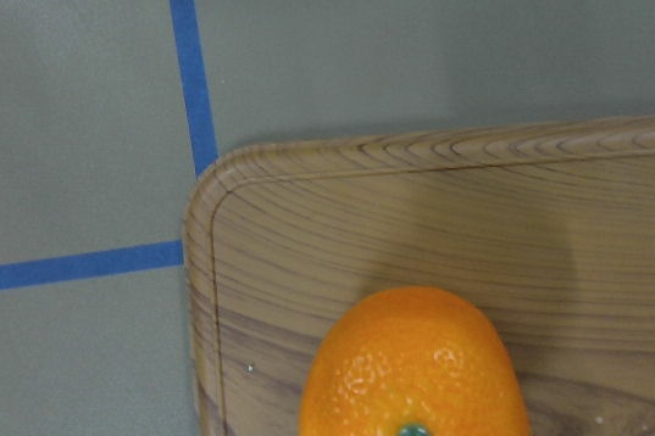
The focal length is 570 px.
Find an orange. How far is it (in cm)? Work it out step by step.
Position in the image: (412, 367)
Edge pixels: (312, 365), (511, 365)
Apparent size = 511 - 312 = 199 px
Physical size ~ 6.2 cm
Distance = focal length * physical size / apparent size = 570 * 6.2 / 199 = 17.8 cm
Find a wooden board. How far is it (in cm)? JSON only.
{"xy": [614, 244], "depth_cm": 20.8}
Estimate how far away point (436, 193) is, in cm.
21.3
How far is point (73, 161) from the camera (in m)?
0.233
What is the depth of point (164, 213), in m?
0.230
